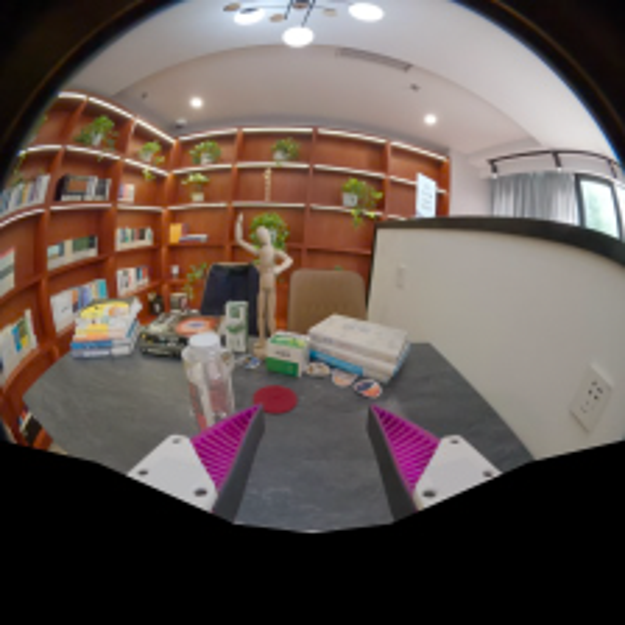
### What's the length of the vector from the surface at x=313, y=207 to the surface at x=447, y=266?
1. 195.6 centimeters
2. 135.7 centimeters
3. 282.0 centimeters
1.

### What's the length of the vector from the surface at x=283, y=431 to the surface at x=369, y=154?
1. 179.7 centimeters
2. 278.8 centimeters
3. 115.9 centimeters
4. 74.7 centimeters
2.

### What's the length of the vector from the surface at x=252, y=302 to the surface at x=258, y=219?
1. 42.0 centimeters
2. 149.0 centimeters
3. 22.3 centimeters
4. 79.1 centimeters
2.

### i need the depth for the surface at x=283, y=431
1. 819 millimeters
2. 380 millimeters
2.

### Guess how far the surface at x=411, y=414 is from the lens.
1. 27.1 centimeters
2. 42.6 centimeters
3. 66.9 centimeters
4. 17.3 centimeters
2.

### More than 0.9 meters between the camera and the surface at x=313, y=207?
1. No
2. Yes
2.

